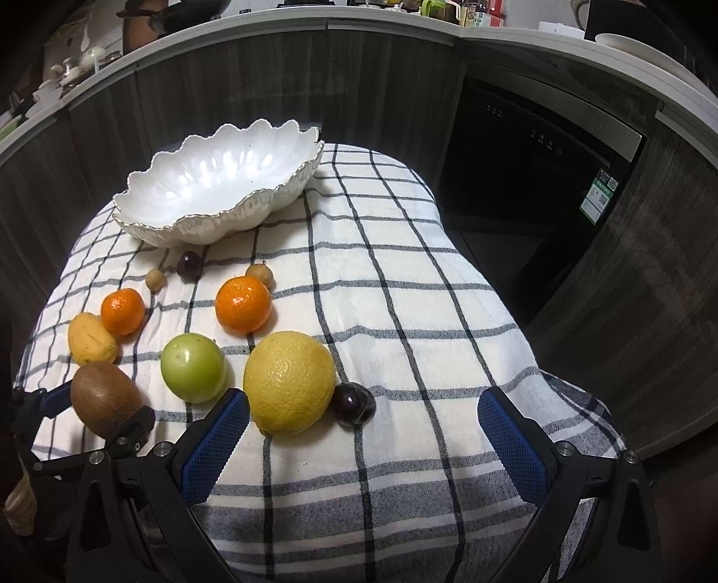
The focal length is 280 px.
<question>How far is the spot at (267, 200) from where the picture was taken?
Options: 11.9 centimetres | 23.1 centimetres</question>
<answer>23.1 centimetres</answer>
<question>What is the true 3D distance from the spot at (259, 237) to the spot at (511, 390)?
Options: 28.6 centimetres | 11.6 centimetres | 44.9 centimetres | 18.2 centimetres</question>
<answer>28.6 centimetres</answer>
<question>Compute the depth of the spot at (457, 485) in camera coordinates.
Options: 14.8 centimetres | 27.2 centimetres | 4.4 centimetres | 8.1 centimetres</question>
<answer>14.8 centimetres</answer>
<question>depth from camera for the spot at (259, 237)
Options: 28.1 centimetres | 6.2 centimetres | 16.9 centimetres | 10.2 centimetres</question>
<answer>28.1 centimetres</answer>
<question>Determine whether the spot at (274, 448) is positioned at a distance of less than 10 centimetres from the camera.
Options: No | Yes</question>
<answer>No</answer>
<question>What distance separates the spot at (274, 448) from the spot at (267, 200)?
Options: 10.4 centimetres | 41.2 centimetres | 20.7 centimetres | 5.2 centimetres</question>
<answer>20.7 centimetres</answer>
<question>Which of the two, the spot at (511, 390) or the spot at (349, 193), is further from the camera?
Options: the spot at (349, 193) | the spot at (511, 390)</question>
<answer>the spot at (349, 193)</answer>
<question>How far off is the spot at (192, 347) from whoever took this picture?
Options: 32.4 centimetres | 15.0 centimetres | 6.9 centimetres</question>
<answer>15.0 centimetres</answer>
